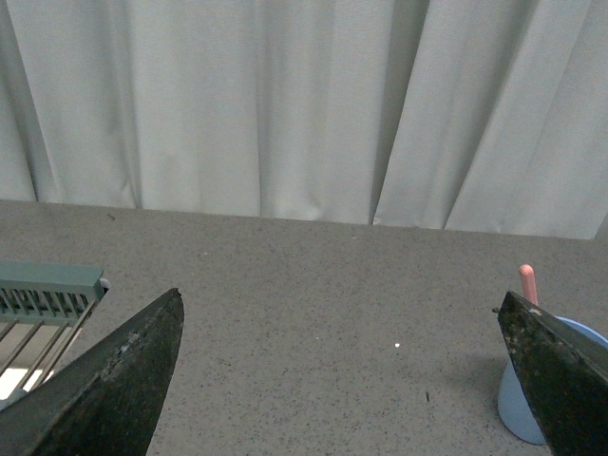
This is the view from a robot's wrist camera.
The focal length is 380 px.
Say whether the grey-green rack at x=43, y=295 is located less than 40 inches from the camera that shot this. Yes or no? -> Yes
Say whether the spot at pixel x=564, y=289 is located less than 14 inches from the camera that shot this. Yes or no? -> No
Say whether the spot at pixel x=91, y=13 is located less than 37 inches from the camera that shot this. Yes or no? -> Yes
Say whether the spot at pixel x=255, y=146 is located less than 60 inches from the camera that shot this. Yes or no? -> Yes
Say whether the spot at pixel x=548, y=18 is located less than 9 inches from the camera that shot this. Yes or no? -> No
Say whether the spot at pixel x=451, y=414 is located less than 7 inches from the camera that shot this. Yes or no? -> No
